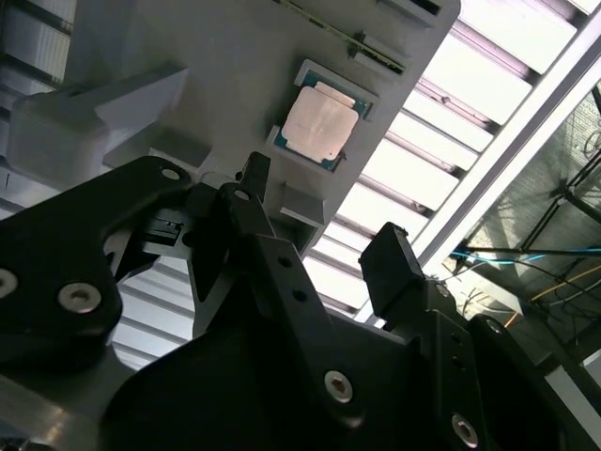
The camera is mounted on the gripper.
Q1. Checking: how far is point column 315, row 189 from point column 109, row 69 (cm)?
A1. Around 16.6 cm.

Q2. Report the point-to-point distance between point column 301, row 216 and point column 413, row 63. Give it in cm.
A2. Around 12.6 cm.

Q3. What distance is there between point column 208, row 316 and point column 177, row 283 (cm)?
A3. Around 26.5 cm.

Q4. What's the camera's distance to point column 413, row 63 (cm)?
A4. Around 24.4 cm.

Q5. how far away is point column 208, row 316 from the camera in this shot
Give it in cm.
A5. Around 9.8 cm.

